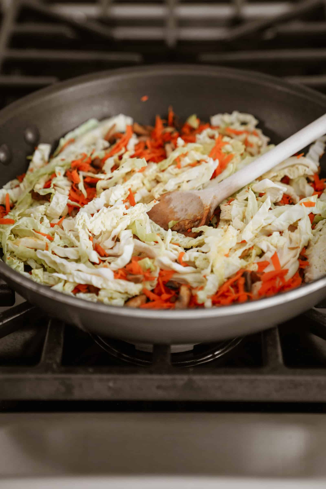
So how long's the stove burner? (Unit: m) Round it. Digits only.
0.12
